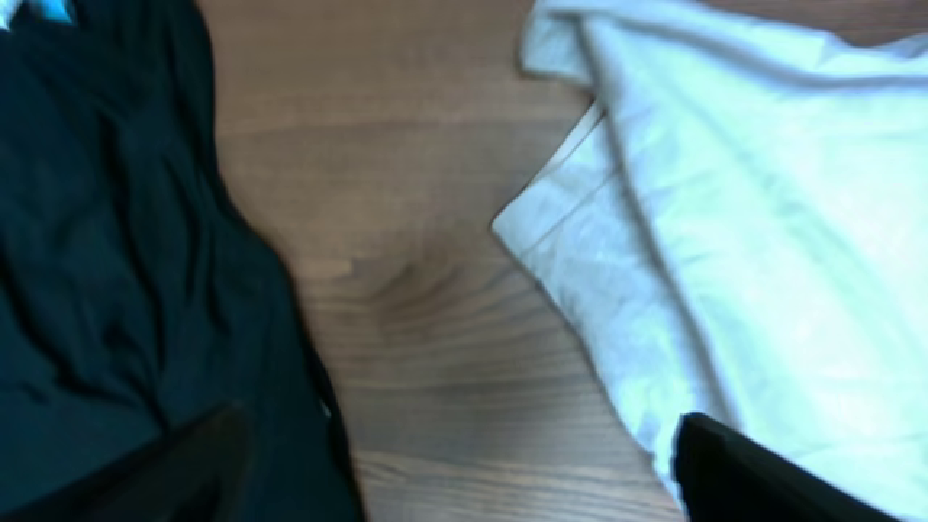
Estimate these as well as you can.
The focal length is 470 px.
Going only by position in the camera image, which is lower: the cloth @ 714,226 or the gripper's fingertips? the gripper's fingertips
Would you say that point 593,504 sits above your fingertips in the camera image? no
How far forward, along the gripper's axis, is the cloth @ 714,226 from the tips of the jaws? around 0.185 meters
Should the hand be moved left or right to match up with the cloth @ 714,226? right
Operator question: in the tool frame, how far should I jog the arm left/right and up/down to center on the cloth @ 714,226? right 0.145 meters and down 0.029 meters
